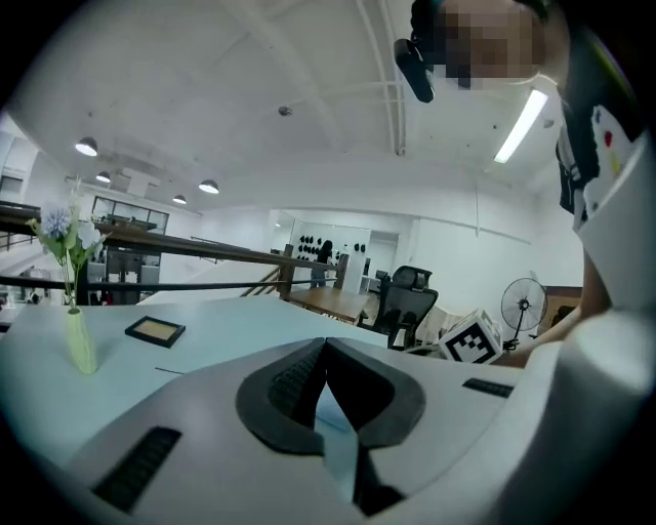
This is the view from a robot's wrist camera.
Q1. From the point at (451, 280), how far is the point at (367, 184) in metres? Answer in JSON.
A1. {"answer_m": 2.23}

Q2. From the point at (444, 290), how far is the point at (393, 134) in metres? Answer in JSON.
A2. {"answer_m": 2.70}

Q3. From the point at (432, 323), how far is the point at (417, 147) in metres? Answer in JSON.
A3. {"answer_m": 2.95}

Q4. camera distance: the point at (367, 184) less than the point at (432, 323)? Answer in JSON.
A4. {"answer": false}

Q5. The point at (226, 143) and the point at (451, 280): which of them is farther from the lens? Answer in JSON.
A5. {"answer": "point at (226, 143)"}

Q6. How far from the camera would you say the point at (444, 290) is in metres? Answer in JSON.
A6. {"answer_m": 2.12}

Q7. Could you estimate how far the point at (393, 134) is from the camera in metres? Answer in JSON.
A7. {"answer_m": 2.00}

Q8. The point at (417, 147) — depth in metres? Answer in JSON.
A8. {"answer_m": 2.13}

